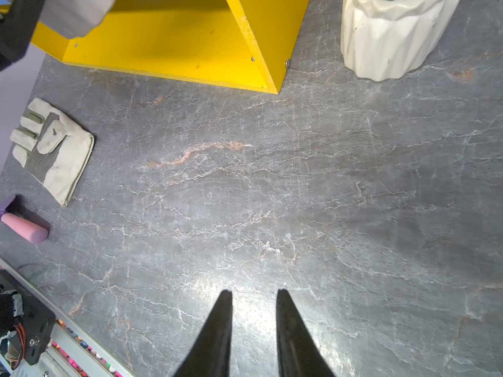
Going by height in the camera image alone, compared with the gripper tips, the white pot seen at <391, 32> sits higher.
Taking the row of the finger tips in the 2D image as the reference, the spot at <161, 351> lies below it.
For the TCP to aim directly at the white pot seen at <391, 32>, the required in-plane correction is 11.2 cm right and 11.4 cm up.
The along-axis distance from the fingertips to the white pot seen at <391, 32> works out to 14.3 cm.
